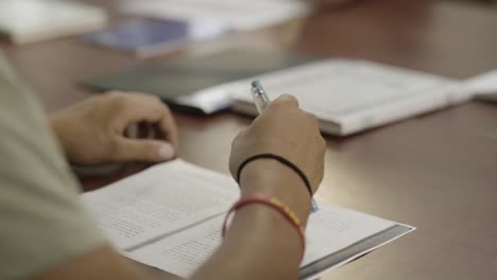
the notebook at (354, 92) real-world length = 0.3 m
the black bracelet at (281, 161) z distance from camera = 1.2 m
